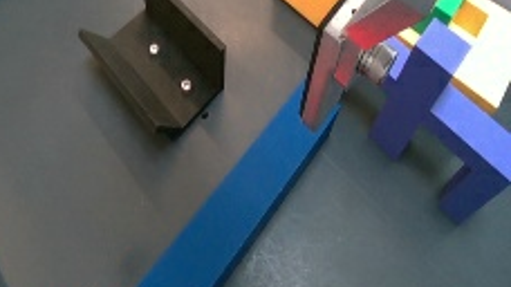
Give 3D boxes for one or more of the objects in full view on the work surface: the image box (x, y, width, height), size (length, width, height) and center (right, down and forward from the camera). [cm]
- purple block: [370, 20, 101, 139]; [3.4, 3.0, 10.0]; [12.8, -3.7, 30.6] cm

